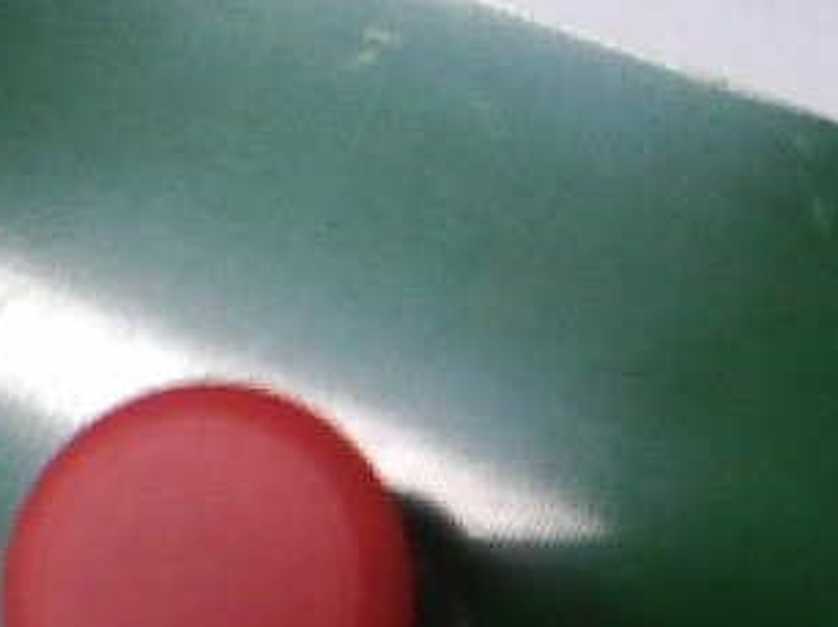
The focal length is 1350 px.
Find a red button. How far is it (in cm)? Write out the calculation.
Pixel: (209, 562)
Edge pixels: (4, 599), (412, 599)
Span in pixels = 412 - 4 = 408 px
True span ≈ 3.3 cm
Depth = focal length · true span / span in pixels = 1350 · 3.3 / 408 = 10.9 cm
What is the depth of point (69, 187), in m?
0.206
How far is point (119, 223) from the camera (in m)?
0.204
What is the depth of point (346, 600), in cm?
10.5
